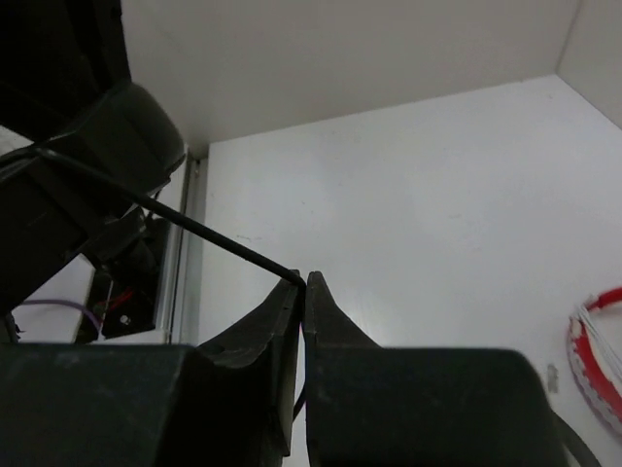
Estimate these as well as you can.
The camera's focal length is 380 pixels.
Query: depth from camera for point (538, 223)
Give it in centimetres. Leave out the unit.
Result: 51.8
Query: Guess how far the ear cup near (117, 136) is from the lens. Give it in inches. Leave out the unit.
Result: 4.2
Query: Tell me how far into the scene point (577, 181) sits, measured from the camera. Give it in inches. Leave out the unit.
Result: 21.9
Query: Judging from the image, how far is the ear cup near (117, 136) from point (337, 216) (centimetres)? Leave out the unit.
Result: 47.7
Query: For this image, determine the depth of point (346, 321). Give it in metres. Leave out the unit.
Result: 0.094
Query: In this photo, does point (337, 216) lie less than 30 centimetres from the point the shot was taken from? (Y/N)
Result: N.
